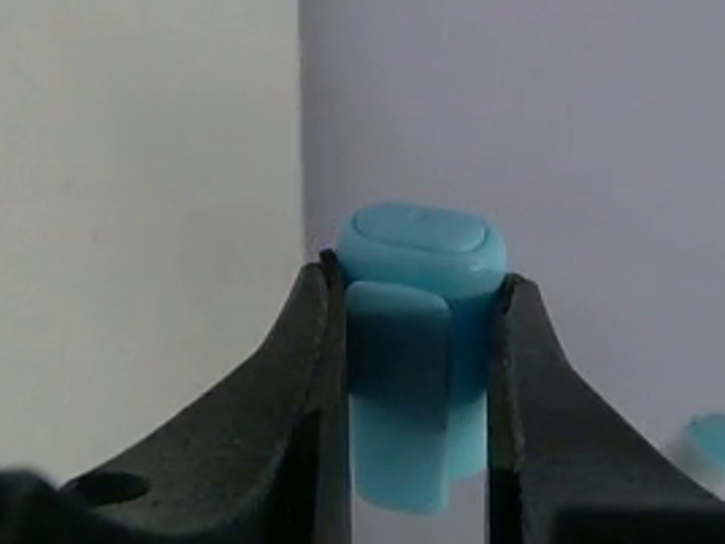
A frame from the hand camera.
Input: Find the depth of the cap at (420,328).
(a) 12.0 centimetres
(b) 6.3 centimetres
Output: a
Input: Now determine: pixel (596,69) or pixel (66,90), which is farther from the camera?
(a) pixel (66,90)
(b) pixel (596,69)
Output: b
Input: Is pixel (612,212) farther from the camera than pixel (22,115), or is it the other way around?
(a) pixel (22,115)
(b) pixel (612,212)
Output: b
Input: What's the depth of pixel (626,209) in this frame?
(a) 41.3 centimetres
(b) 21.2 centimetres
(c) 156.6 centimetres
(d) 80.4 centimetres
Output: d
